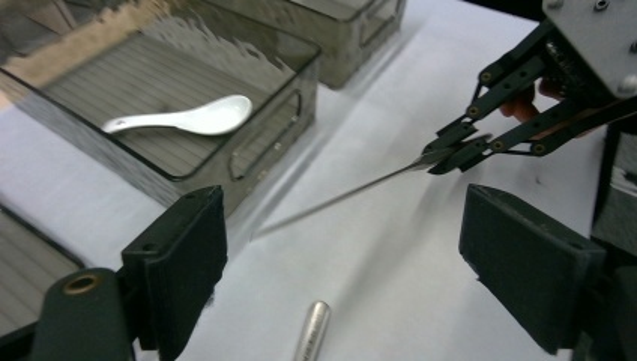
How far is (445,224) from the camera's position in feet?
0.84

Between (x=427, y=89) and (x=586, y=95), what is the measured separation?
179 millimetres

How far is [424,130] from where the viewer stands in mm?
311

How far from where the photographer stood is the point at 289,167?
28.1 centimetres

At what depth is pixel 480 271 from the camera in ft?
0.30

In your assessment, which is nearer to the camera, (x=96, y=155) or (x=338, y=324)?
(x=338, y=324)

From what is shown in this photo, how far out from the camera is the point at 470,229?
0.312ft

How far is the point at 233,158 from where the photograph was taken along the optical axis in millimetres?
213

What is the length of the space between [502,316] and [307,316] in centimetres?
13.2

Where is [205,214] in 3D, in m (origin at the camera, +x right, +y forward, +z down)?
(-0.028, 0.081, 0.008)

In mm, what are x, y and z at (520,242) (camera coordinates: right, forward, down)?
(48, 76, 15)

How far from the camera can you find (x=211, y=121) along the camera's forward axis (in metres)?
0.28

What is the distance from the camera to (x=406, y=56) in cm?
37.5

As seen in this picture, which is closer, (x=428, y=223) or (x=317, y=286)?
(x=317, y=286)

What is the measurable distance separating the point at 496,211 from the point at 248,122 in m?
0.16

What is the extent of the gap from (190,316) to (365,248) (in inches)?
7.12

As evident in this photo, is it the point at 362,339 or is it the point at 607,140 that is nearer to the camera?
the point at 362,339
